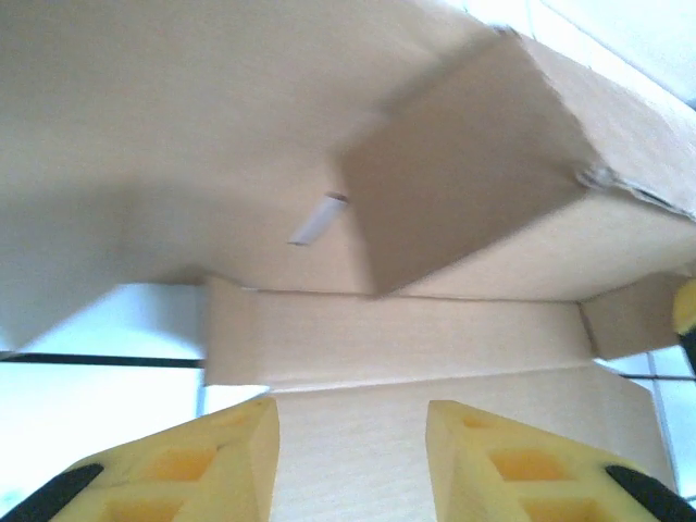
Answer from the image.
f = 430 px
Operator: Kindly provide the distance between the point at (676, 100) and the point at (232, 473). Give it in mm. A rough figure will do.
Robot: 796
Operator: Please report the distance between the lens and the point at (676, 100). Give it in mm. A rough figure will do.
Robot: 622
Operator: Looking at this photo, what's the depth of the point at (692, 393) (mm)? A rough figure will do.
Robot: 410
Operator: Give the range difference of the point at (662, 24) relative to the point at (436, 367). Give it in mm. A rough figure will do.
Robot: 284
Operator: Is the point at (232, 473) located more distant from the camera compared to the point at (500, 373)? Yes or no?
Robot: no
